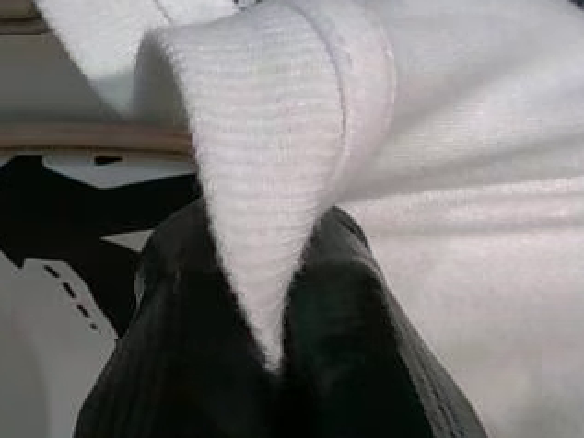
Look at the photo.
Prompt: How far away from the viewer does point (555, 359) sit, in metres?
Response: Its depth is about 0.117 m.

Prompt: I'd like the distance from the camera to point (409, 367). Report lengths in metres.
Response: 0.065 m, roughly.

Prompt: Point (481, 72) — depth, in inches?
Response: The camera is 4.3 in from point (481, 72).

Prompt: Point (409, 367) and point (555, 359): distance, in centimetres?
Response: Close to 5.9 cm.

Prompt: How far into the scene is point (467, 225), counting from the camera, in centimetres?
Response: Around 11.5 cm.

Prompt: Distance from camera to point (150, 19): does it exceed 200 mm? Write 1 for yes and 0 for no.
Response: 0

